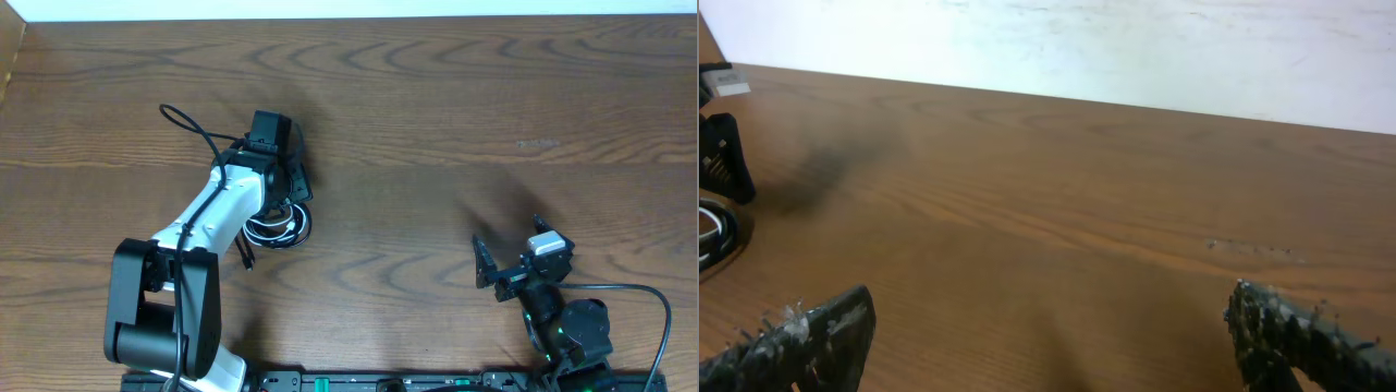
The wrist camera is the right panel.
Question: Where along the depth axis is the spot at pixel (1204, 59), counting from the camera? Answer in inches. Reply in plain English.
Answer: The camera sees the spot at pixel (1204, 59) at a depth of 19.6 inches.

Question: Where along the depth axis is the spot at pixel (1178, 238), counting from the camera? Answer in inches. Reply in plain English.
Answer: The camera sees the spot at pixel (1178, 238) at a depth of 12.8 inches.

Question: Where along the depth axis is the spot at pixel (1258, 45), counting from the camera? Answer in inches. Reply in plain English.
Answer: The camera sees the spot at pixel (1258, 45) at a depth of 18.4 inches.

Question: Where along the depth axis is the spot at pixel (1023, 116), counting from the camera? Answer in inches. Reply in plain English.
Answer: The camera sees the spot at pixel (1023, 116) at a depth of 21.5 inches.

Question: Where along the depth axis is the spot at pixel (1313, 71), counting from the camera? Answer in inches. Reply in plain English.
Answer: The camera sees the spot at pixel (1313, 71) at a depth of 18.3 inches.

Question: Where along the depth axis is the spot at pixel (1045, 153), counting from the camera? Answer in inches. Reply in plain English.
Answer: The camera sees the spot at pixel (1045, 153) at a depth of 17.9 inches.

